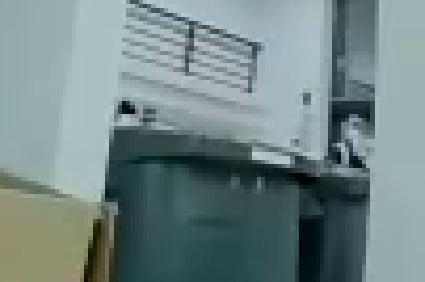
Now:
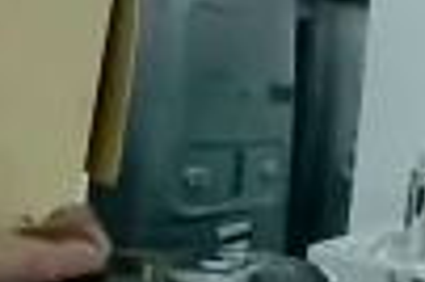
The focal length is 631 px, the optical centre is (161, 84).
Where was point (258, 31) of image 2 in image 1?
[258, 240]
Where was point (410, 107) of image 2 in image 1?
out of view
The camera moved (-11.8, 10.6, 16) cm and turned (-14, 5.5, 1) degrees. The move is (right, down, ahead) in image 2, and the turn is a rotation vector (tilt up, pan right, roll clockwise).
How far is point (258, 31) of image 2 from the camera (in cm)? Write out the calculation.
In image 1: (258, 240)
Lens distortion: small
Without the rotation = (258, 240) rotated by (14, -5.5, -1) degrees = (196, 81)
Shift in x = 196 - 258 = -62 px
Pixels from centre = 196 - 161 = 35 px
Depth = (focal length · move right - pixels from centre · move ahead) / shift = (631 · (-11.8) - 35 · 16) / (-62) = (-7445.8 - 560) / (-62) = -8005.8 / (-62) = 129.1 cm
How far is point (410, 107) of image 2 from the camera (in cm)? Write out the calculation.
In image 1: out of view, so can't triangulate
Depth ≈ 132.7 cm
